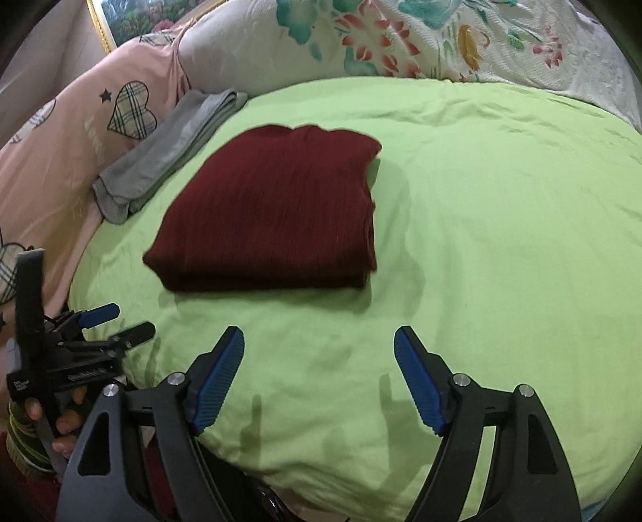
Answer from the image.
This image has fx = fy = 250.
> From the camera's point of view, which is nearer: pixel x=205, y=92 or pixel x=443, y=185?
pixel x=443, y=185
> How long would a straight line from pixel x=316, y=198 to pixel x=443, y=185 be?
155 mm
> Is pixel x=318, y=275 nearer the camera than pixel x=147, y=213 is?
yes
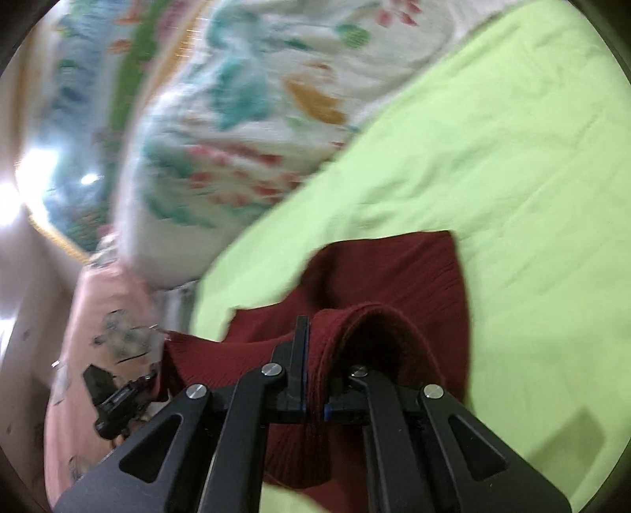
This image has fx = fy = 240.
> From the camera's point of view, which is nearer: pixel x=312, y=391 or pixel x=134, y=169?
pixel x=312, y=391
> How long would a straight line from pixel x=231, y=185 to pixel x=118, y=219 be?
518 mm
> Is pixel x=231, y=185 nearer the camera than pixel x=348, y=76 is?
no
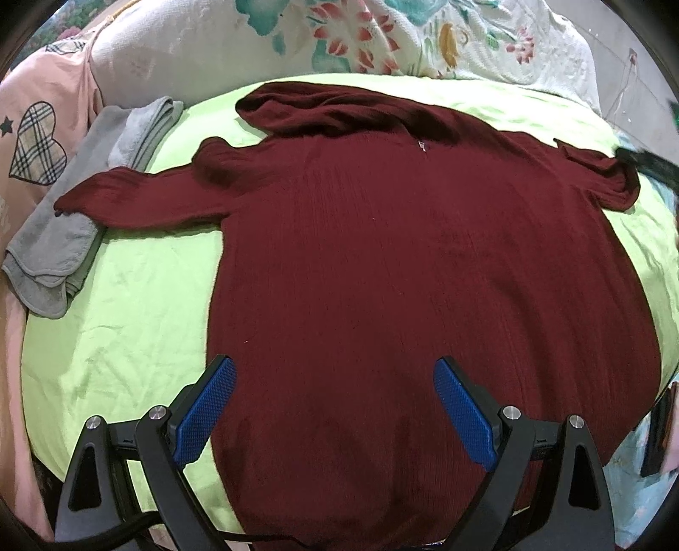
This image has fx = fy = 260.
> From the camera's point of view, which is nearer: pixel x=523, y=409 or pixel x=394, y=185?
pixel x=523, y=409
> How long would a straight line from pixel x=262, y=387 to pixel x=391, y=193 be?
221 mm
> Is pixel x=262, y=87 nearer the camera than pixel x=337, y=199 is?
no
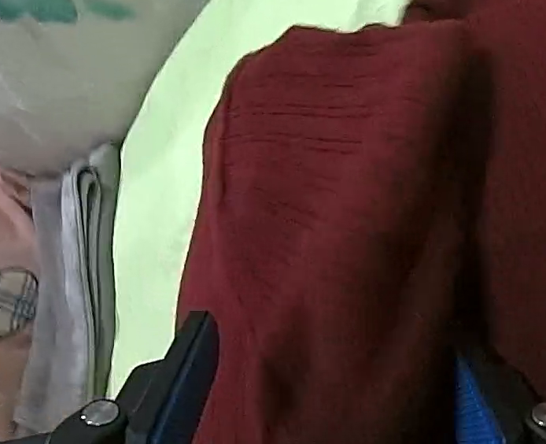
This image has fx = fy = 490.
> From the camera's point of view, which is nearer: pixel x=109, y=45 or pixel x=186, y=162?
pixel x=186, y=162
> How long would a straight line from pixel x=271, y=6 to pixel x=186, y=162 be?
166 mm
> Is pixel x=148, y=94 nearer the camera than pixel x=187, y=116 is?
no
